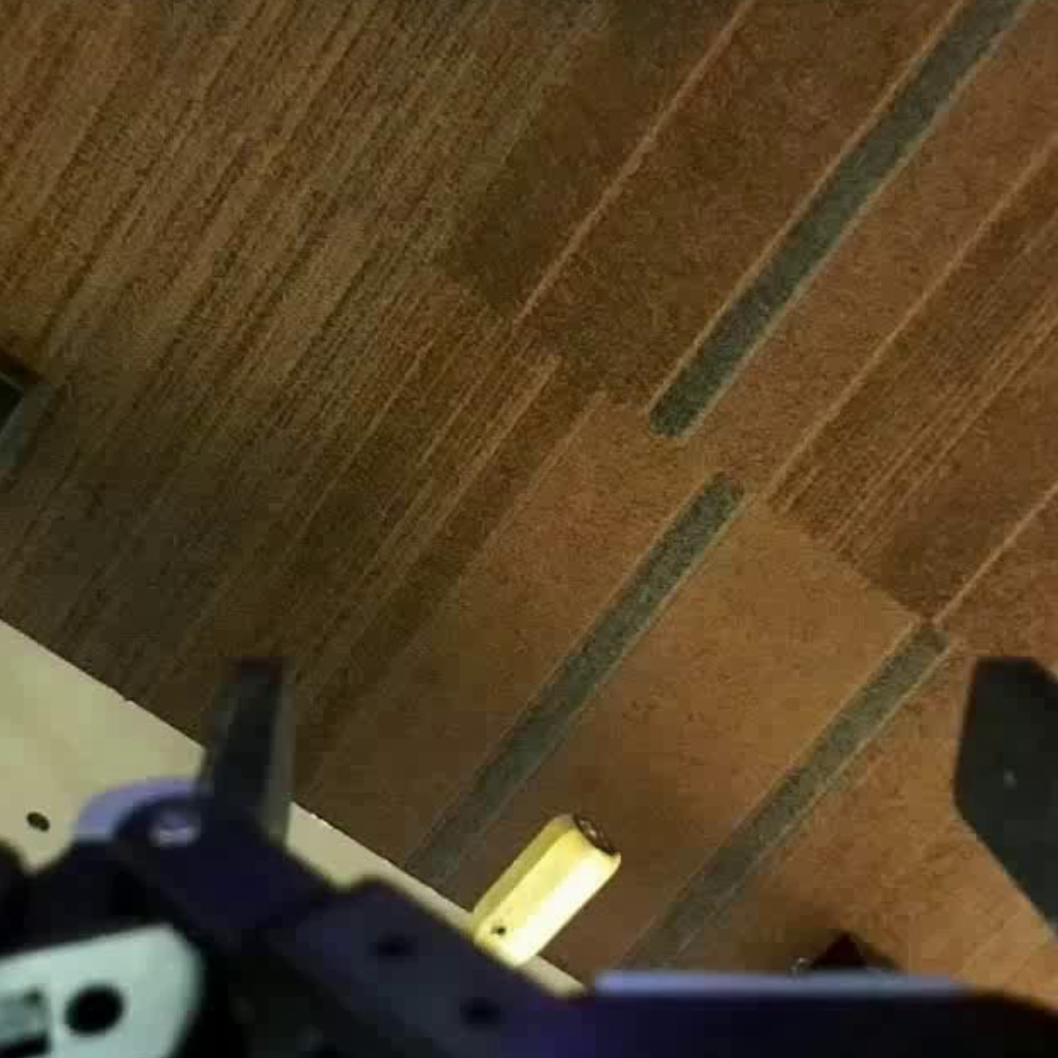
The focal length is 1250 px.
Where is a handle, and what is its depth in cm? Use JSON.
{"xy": [546, 888], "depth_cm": 57.7}
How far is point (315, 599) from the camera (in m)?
1.329
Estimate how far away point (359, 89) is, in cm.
116.0
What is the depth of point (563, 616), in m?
1.339
